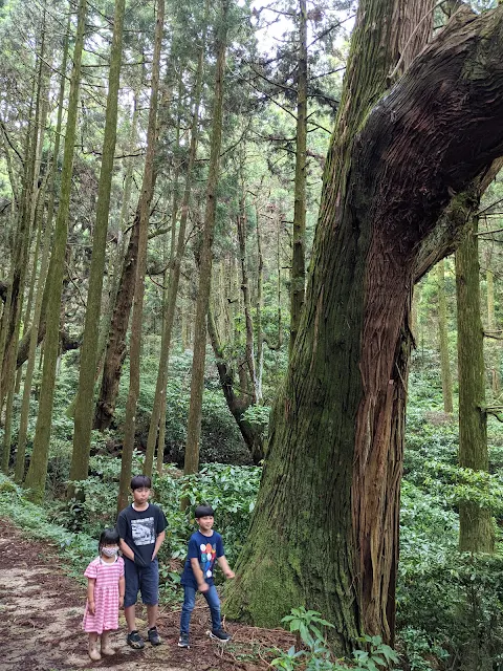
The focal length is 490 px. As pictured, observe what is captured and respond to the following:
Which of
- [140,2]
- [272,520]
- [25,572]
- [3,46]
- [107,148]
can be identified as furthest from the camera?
[3,46]

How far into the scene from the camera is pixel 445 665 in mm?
4996

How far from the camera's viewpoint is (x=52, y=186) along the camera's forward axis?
12.5 m

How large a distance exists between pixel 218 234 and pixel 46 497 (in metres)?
7.60

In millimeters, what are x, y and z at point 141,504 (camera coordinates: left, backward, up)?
(844, -3748, -1304)

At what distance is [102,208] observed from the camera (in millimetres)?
7992

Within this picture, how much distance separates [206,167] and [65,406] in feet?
32.8

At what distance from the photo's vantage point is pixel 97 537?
7750 mm

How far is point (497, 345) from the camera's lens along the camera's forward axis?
25.2 metres

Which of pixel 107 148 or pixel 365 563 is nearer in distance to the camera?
pixel 365 563

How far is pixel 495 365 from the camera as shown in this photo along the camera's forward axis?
76.8 feet

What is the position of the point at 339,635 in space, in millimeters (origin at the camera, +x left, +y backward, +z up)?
(-669, -3721, -2296)

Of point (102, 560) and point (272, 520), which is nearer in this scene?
point (102, 560)

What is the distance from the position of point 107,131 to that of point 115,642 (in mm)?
7423

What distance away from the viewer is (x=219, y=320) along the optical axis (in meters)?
29.4

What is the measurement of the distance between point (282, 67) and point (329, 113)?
126cm

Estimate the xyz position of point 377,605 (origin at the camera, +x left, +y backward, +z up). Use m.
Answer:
(-1.06, -4.07, -2.26)

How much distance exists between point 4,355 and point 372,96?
39.9ft

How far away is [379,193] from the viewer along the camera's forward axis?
3.46 m

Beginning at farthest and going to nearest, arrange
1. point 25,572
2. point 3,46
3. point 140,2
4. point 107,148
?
point 3,46
point 140,2
point 107,148
point 25,572

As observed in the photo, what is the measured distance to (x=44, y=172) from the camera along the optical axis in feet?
53.0

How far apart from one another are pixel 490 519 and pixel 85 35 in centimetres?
1133

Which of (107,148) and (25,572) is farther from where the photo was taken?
(107,148)
